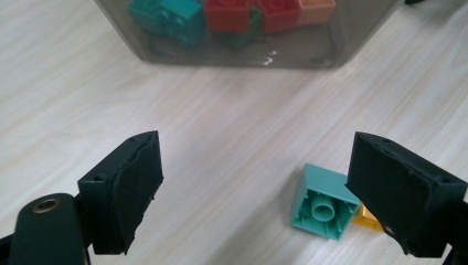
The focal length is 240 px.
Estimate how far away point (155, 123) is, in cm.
19.0
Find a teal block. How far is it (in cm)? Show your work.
Location: (179, 16)
Endpoints: (158, 23), (204, 23)
Size in the image = 204 - 158 = 46 px
Real size ≈ 3.2 cm
Distance from the camera = focal length × real size / size in the image = 240 × 3.2 / 46 = 16.7 cm
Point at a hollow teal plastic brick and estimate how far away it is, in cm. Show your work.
Location: (326, 203)
Endpoints: (315, 232), (335, 172)
Size in the image = √((335 - 315)² + (232 - 172)²) = 63 px
Real size ≈ 4.0 cm
Distance from the camera = focal length × real size / size in the image = 240 × 4.0 / 63 = 15.2 cm
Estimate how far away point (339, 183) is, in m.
0.150
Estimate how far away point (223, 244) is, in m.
0.156
